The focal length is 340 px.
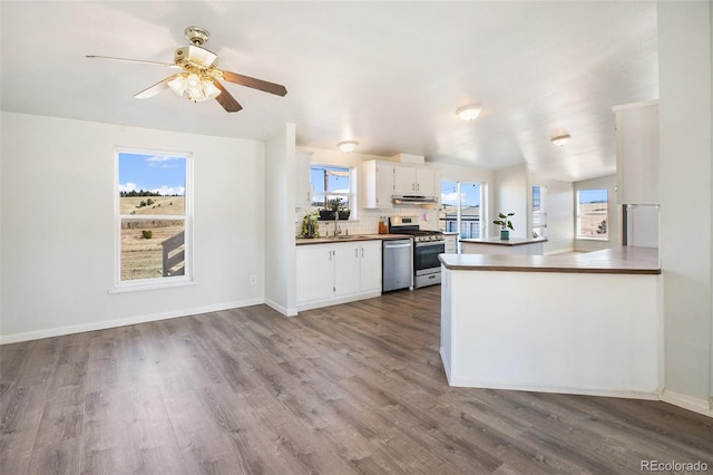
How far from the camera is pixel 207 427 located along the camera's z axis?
2057 mm

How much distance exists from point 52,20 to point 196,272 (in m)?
2.97

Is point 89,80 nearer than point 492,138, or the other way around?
point 89,80

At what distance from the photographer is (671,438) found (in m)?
1.87

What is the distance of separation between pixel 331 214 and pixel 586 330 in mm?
3961

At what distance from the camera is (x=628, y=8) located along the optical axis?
2475mm

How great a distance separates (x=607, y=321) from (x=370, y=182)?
4.14 m

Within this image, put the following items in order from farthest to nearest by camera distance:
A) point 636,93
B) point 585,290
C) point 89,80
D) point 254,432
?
point 636,93, point 89,80, point 585,290, point 254,432

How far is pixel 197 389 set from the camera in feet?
8.30

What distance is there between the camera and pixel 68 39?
8.18 feet

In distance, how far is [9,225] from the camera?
11.3 feet

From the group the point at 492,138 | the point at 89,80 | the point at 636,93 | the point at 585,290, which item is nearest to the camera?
the point at 585,290

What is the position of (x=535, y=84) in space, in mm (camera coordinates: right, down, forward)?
(1910, -1636, 3615)

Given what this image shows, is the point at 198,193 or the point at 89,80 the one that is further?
the point at 198,193

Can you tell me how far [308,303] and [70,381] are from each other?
2561 mm

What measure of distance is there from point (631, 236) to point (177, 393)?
16.4 feet

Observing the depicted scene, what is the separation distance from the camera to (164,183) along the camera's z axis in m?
4.39

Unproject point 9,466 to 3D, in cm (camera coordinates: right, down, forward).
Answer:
(-176, 116, 172)

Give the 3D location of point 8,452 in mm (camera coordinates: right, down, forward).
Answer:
(-1888, 1163, 1836)

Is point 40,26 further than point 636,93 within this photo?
No

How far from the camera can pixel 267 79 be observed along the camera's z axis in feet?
10.5

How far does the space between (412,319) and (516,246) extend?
1.90m

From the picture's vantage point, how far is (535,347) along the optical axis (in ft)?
8.00
